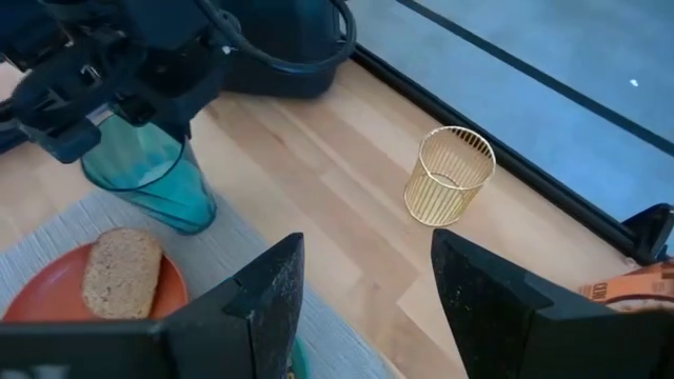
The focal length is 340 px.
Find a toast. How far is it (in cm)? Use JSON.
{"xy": [120, 280], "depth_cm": 37.6}
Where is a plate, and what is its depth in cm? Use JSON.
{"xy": [47, 301], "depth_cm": 37.9}
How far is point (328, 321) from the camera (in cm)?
38.3
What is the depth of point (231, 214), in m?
0.447
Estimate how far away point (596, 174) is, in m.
1.443
